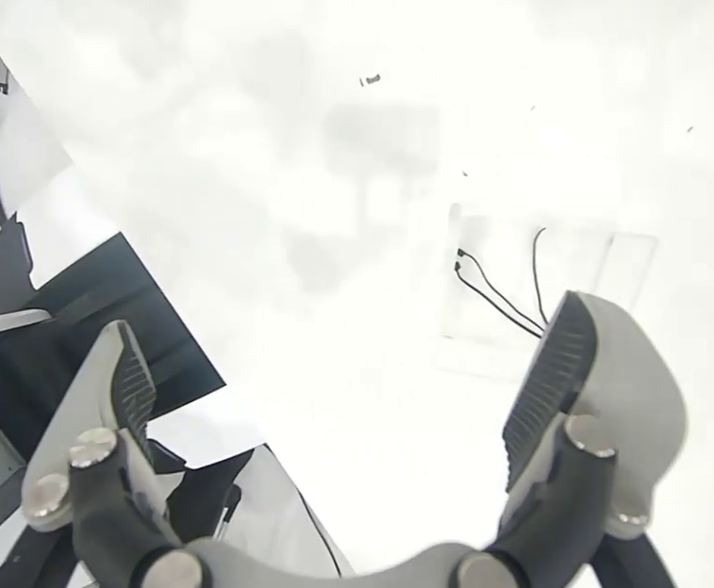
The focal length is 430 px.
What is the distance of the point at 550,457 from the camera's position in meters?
0.073

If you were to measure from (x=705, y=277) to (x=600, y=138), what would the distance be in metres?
0.097

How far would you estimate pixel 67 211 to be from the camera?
676mm

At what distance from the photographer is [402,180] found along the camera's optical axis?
0.845 ft

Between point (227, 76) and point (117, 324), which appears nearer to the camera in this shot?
point (117, 324)

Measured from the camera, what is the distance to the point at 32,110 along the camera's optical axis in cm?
100.1

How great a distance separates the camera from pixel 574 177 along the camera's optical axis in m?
0.239

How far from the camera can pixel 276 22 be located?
0.792 ft

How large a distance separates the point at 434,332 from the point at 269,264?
0.400 feet

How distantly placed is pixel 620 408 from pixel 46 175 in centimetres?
135.2

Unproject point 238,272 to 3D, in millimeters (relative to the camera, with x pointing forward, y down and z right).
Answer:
(298, -15, -86)

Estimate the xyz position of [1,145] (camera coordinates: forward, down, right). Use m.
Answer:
(1.050, -0.389, -0.935)

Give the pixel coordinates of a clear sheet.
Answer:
(602, 261)

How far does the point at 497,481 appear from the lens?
12.24 inches

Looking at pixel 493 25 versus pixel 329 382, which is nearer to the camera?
pixel 493 25

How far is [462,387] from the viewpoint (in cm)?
29.3

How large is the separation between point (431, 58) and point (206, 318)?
23.2 centimetres

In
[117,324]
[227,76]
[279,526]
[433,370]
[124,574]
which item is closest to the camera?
[124,574]
